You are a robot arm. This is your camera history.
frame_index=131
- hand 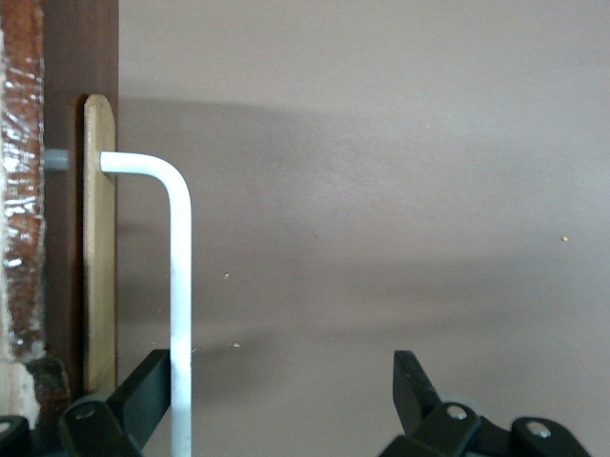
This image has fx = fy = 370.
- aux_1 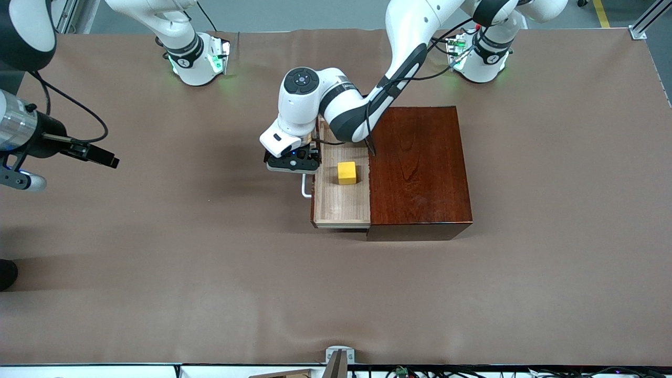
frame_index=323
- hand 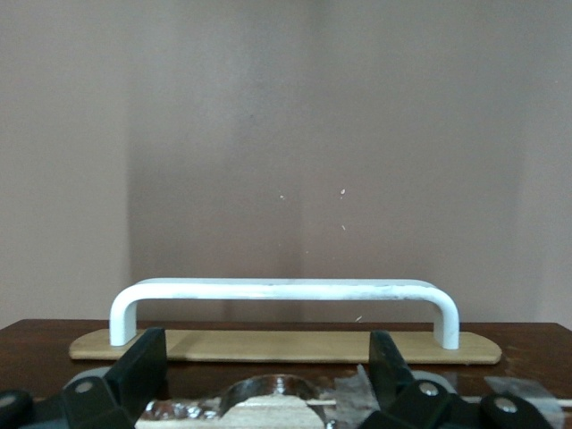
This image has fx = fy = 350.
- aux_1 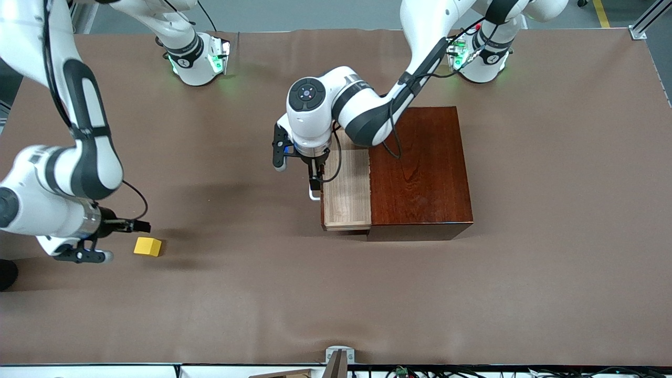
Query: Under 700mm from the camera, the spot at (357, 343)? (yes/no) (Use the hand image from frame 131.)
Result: yes
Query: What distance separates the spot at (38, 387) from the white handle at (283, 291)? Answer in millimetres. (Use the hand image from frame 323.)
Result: Close to 127mm.
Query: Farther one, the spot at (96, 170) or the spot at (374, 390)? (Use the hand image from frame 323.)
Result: It's the spot at (96, 170).
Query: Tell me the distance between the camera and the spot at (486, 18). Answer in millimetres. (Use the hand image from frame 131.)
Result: The depth is 329mm.
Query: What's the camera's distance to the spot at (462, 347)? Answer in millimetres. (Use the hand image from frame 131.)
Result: 326mm, roughly.
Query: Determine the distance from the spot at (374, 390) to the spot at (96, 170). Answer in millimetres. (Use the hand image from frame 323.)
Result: Approximately 297mm.
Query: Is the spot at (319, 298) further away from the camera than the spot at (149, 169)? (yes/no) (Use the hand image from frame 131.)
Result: yes
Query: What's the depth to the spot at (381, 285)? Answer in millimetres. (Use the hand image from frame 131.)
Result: Roughly 311mm from the viewpoint.
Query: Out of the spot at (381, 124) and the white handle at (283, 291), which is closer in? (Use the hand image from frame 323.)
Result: I'd say the white handle at (283, 291).
